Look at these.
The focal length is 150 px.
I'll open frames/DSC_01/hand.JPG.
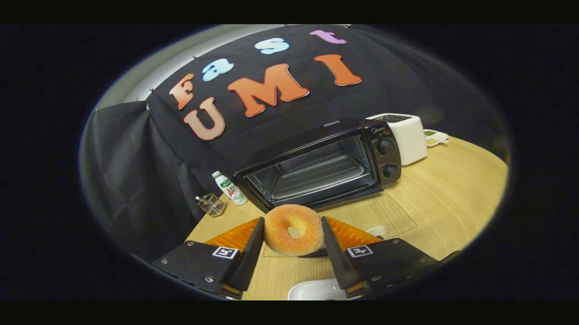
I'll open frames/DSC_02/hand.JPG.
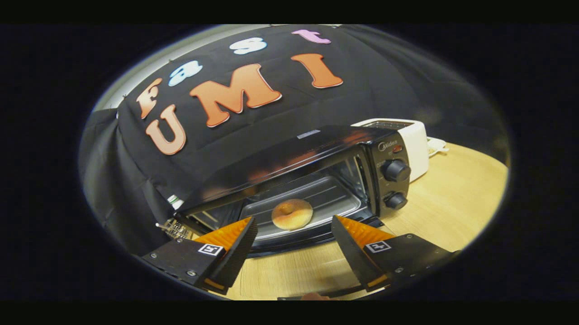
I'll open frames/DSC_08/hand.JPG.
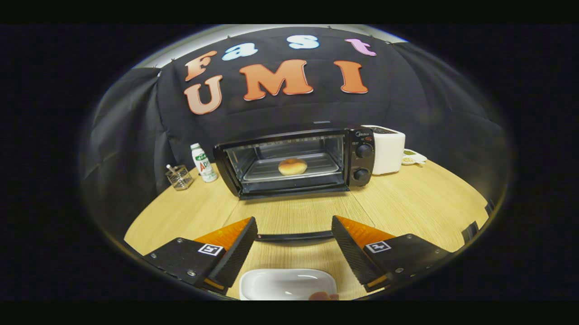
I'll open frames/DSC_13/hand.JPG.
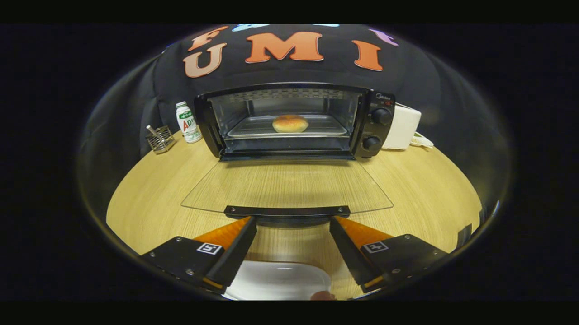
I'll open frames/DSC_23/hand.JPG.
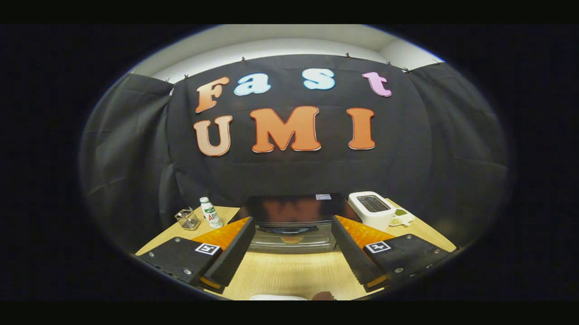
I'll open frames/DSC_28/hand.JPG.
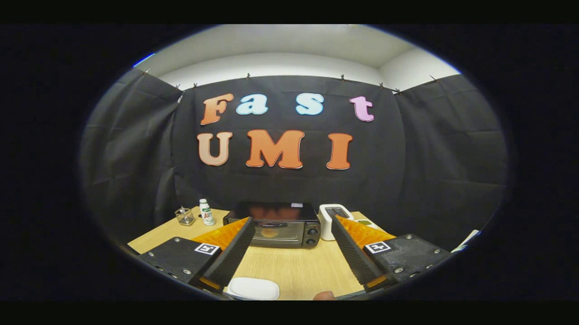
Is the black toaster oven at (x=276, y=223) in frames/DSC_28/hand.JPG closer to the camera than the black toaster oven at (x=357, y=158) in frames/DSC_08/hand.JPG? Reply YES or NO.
NO

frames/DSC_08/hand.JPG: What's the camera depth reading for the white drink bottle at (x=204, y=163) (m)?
0.491

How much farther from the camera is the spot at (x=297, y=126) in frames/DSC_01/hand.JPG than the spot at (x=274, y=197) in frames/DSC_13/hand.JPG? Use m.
0.482

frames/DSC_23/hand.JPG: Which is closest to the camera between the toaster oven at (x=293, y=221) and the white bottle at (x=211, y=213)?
toaster oven

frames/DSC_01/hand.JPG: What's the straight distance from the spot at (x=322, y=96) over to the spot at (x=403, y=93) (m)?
0.515

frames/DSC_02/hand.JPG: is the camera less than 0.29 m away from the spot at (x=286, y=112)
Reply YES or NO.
NO

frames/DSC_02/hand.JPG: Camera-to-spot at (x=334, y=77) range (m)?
0.550

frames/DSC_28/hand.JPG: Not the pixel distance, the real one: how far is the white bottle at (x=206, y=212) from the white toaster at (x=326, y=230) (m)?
0.578

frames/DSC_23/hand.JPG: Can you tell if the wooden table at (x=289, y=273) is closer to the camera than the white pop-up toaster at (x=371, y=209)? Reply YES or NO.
YES

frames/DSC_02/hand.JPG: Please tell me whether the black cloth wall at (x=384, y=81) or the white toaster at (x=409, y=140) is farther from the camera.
black cloth wall

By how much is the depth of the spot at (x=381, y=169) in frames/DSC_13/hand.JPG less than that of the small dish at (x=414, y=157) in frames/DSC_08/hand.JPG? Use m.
0.166

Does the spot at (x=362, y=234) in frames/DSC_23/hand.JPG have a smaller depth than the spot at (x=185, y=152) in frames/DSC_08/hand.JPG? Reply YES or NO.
YES

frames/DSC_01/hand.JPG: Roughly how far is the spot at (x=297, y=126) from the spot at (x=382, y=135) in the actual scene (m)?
0.543

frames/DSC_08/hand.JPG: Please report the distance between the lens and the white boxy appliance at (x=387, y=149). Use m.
0.358

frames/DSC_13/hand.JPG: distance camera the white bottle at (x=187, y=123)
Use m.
0.378

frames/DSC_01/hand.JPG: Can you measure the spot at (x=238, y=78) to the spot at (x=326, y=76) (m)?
0.464

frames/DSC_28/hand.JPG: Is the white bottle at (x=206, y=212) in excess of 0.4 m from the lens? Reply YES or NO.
YES

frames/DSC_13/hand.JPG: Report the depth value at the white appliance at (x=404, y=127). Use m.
0.290

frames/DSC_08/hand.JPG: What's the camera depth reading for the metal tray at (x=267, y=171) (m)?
0.404

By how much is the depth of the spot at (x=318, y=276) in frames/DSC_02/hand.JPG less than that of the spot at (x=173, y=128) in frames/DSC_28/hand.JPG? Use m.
0.735

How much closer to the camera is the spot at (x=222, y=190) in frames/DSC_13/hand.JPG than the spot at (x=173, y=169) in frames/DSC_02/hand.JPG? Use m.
0.387

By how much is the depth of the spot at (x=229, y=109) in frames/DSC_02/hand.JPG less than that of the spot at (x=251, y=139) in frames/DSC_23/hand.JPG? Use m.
0.225

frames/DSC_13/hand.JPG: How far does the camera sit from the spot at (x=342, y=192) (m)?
0.248

